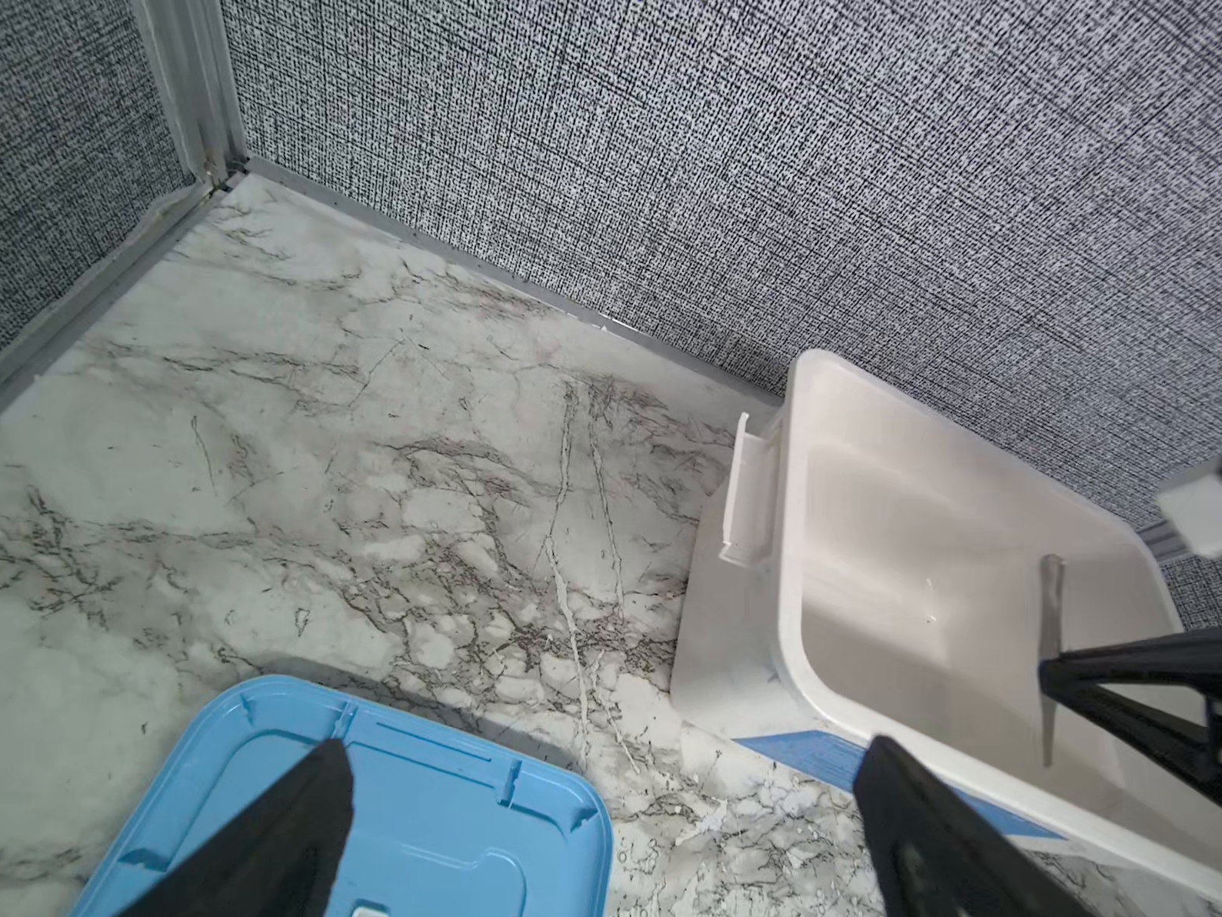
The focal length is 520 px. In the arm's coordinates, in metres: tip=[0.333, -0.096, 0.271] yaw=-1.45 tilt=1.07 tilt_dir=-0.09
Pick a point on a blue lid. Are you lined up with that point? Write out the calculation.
Blue lid: pixel (481, 831)
Going straight down, the gripper lands at: (435, 806)
Offset right in the image ≈ 0.028 m
Offset up in the image ≈ -0.011 m
Image right, in the arm's axes = (cos(yaw), sin(yaw)) = (cos(-1.45), sin(-1.45)) = (0.121, -0.993)
Image up, in the arm's axes = (-sin(yaw), cos(yaw)) = (0.993, 0.121)
Move = offset right * image right + offset up * image up = 0.028 * (0.121, -0.993) + (-0.011) * (0.993, 0.121) = (-0.008, -0.029) m
Target = tip + move = (0.333, -0.096) + (-0.008, -0.029) = (0.325, -0.125) m
Length of the move = sqrt((-0.008)^2 + (-0.029)^2) = 0.030 m
Lined up (within 0.02 m)? 0.030 >= 0.02, so no
